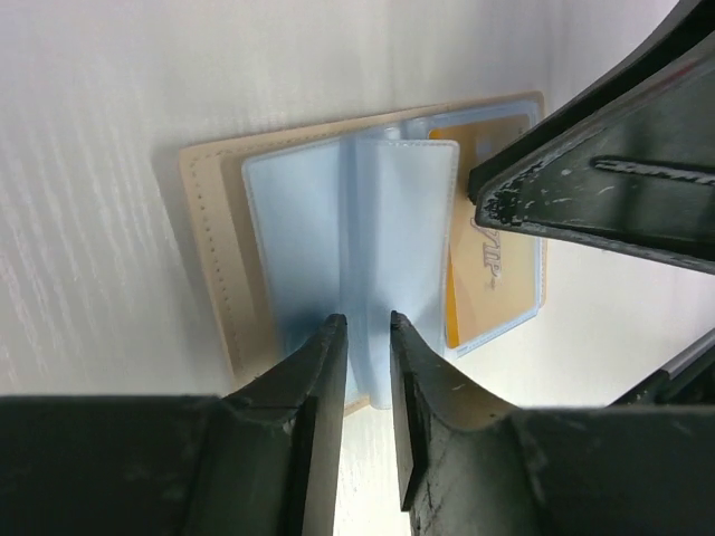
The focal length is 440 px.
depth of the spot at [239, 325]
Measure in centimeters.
Roughly 13.5 cm

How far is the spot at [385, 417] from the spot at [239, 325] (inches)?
Roughly 3.1 in

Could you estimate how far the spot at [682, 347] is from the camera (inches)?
Roughly 14.1 in

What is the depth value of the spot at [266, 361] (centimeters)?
Roughly 14.2 cm

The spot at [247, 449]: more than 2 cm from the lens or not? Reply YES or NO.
YES

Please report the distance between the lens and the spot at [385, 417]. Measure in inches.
Roughly 7.0 in

